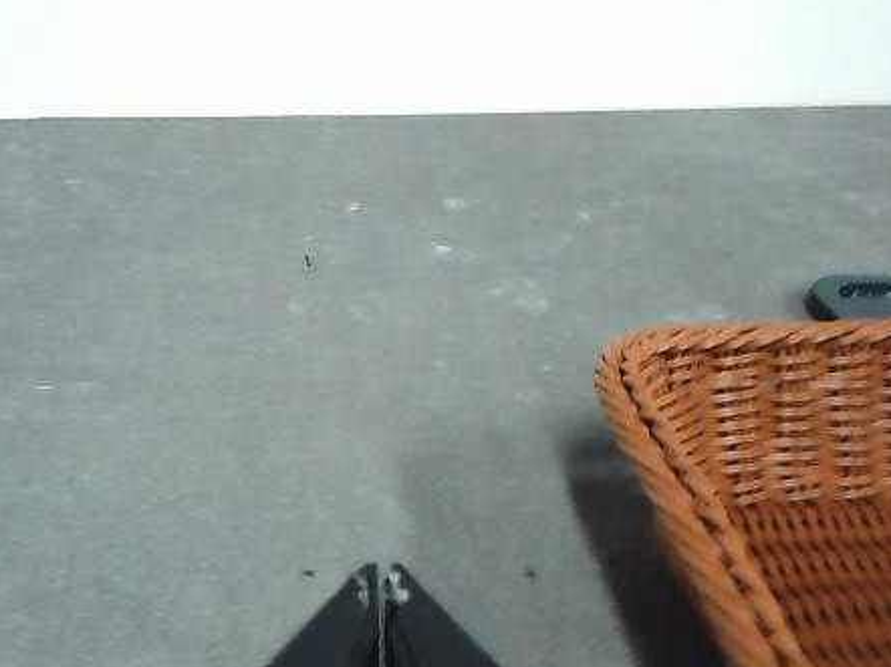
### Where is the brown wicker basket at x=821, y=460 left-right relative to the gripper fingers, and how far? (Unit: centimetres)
Right 15.2 cm.

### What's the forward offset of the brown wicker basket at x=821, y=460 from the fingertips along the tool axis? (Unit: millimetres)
Approx. 177 mm.

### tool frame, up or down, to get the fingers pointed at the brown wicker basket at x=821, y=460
Down.

